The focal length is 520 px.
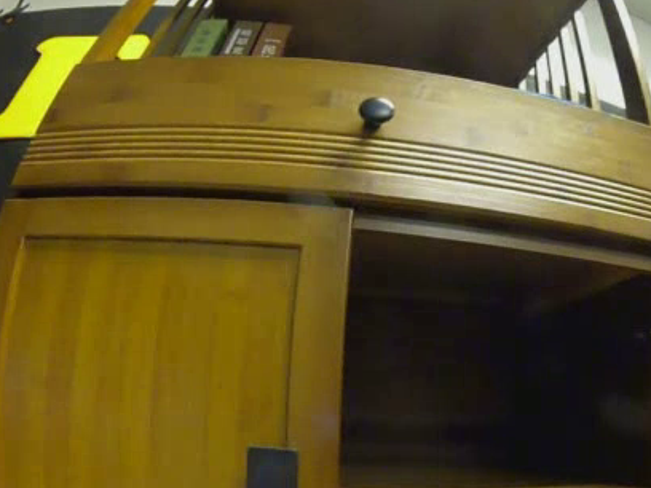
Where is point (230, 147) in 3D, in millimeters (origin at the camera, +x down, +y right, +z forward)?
(-85, -74, 381)

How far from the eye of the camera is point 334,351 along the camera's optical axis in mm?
329

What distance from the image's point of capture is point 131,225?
354mm

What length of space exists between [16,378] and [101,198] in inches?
6.17

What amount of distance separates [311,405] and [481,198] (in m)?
0.209

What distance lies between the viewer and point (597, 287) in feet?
1.527

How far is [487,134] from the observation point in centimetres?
39.8

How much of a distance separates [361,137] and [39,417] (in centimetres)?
32.7

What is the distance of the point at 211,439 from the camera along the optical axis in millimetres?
305

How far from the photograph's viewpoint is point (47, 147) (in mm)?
381

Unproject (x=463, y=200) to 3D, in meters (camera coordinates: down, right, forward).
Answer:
(-0.039, 0.100, 0.368)

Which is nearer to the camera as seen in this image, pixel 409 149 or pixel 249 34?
pixel 409 149

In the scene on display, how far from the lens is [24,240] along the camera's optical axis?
13.72 inches

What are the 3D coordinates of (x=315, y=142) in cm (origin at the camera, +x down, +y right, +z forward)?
(-8.8, -1.1, 38.5)

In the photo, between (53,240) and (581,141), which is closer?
(53,240)

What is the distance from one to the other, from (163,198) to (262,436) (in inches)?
7.91

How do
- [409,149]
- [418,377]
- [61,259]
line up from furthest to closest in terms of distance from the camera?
[418,377] > [409,149] > [61,259]

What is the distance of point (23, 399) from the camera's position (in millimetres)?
305

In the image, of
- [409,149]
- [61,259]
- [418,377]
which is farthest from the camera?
[418,377]

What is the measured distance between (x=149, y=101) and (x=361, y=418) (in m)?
0.571

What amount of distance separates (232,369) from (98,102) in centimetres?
28.6

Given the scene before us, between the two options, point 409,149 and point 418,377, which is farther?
point 418,377

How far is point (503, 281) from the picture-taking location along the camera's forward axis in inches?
18.83
